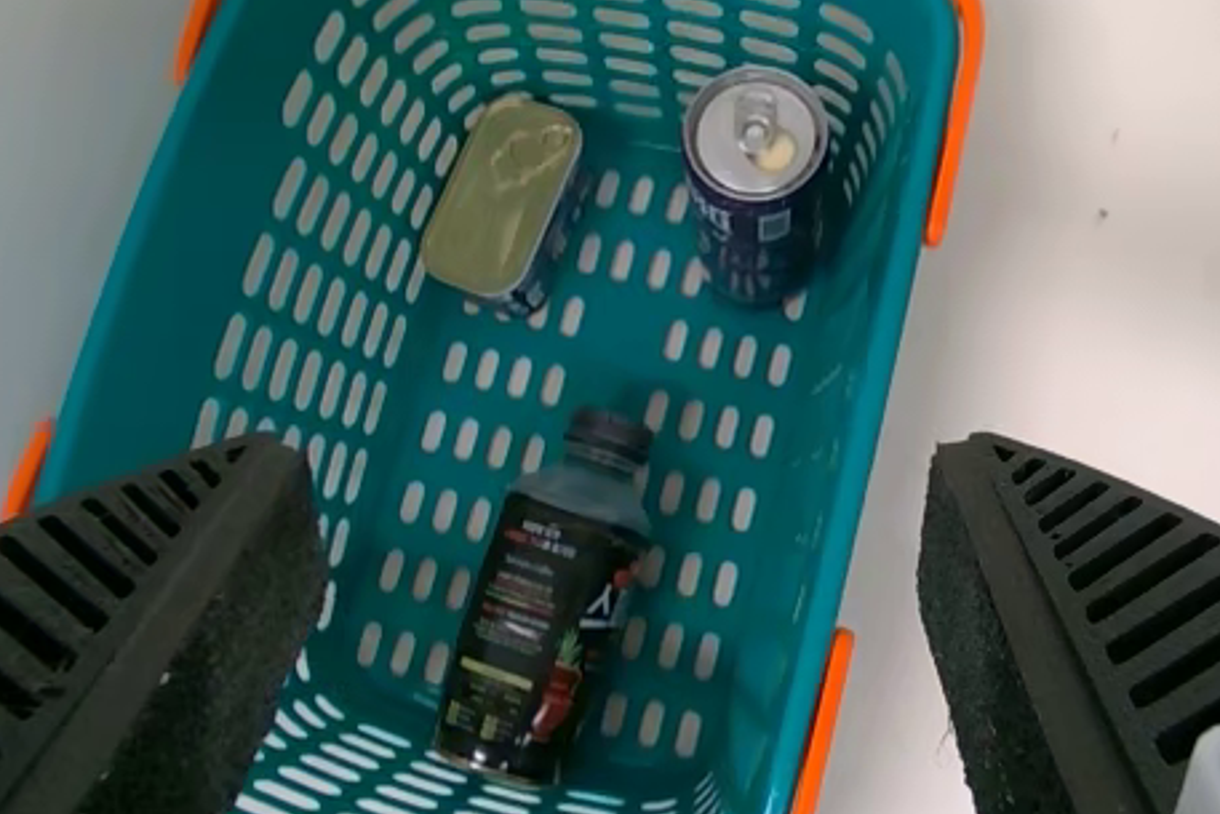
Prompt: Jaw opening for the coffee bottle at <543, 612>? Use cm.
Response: 6.2 cm

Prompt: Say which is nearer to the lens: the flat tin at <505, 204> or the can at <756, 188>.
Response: the can

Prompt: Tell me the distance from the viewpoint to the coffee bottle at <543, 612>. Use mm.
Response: 441 mm

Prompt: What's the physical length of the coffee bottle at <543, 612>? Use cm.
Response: 16.0 cm

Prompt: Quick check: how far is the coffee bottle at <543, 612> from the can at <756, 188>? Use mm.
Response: 199 mm

